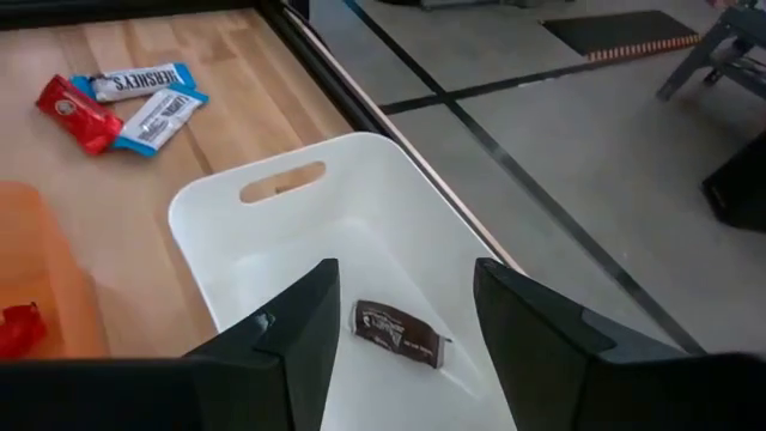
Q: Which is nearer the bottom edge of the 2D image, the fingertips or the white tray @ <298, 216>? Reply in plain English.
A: The fingertips are nearer the bottom of the 2D image than the white tray @ <298, 216>.
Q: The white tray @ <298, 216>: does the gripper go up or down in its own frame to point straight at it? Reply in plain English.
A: The gripper should go down.
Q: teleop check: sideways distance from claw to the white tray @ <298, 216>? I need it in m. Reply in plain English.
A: It comes to 0.068 m left.
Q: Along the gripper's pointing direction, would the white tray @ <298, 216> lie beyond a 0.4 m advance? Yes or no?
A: no
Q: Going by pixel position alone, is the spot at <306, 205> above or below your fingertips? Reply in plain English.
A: The spot at <306, 205> appears above the fingertips in the photo.
